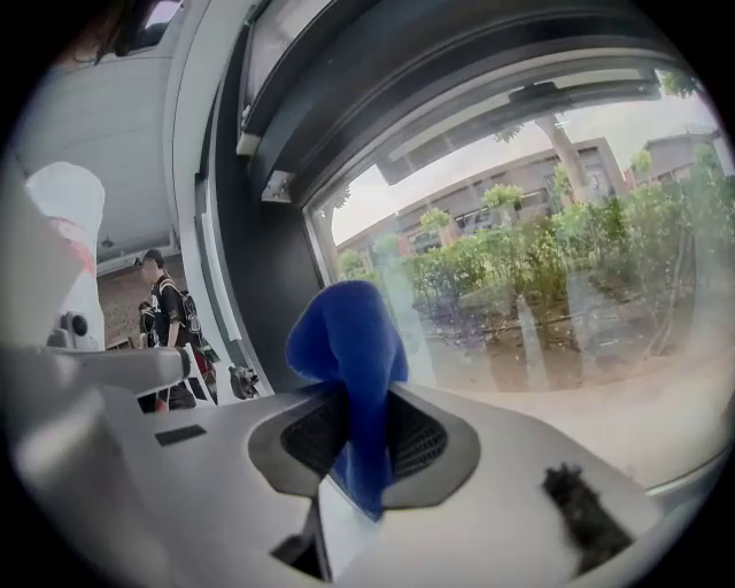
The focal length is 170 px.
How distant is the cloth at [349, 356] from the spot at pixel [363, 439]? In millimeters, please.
Approx. 51 mm

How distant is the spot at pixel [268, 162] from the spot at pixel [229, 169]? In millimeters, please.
Approx. 76 mm

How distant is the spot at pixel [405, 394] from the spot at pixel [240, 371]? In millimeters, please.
Approx. 1368 mm

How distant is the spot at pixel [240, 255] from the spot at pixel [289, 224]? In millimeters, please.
Approx. 77 mm

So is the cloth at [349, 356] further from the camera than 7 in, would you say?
No

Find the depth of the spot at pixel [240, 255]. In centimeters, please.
Approx. 16.8 cm

